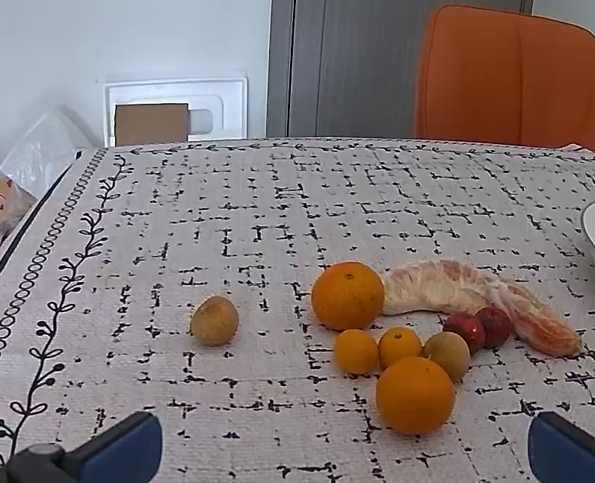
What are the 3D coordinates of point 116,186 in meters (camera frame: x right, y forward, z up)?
(-0.167, 0.494, 0.052)

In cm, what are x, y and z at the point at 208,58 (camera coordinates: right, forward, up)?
(-29.3, 170.9, 58.8)

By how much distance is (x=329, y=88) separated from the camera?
1.790m

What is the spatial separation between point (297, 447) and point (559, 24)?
3.198 feet

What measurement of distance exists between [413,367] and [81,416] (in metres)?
0.165

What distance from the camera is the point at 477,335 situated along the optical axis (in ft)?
0.966

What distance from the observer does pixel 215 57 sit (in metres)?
1.708

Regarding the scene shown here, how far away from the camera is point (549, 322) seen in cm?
30.2

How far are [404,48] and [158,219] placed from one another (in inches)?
60.05

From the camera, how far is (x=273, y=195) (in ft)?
1.590

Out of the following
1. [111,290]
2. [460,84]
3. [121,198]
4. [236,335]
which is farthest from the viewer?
[460,84]

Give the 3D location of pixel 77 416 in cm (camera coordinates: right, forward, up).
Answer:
(-11.1, 25.2, -8.5)

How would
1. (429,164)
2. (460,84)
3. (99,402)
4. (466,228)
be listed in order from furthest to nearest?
(460,84)
(429,164)
(466,228)
(99,402)

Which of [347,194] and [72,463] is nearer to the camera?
[72,463]

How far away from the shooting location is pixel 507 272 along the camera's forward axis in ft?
1.271

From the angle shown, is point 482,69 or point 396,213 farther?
point 482,69

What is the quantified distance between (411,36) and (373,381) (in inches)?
65.66

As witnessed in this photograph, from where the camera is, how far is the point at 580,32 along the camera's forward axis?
90.8 centimetres

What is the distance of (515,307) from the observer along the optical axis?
12.32 inches

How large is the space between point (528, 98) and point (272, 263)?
743 millimetres

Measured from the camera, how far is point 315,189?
49.6cm

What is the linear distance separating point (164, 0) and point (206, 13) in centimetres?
14.4

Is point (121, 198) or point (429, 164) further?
point (429, 164)
